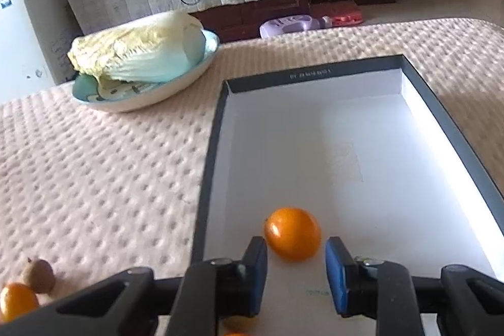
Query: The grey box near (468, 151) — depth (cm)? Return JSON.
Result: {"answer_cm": 22.8}
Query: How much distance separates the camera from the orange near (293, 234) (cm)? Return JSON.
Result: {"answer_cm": 21.0}
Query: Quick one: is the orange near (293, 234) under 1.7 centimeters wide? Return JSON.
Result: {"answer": false}
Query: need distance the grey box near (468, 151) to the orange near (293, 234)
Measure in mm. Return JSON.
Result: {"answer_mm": 124}
